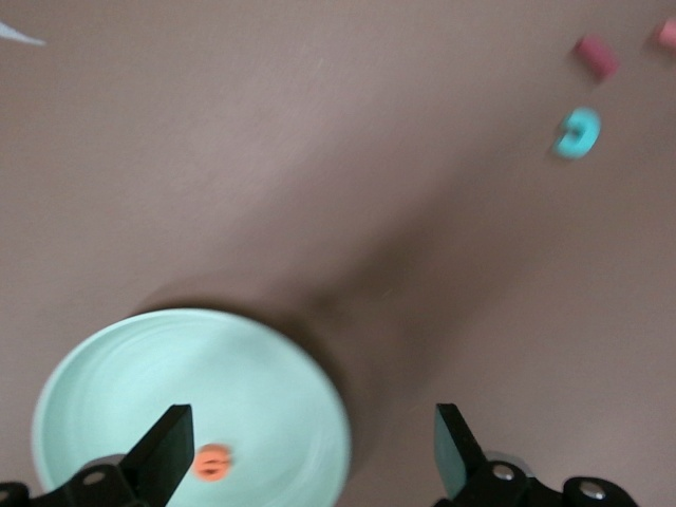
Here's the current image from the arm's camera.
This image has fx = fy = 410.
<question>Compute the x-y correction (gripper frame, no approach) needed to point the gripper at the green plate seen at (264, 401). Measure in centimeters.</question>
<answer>left by 4.1; down by 4.3</answer>
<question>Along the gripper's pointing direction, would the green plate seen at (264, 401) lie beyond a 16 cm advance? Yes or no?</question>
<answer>No</answer>
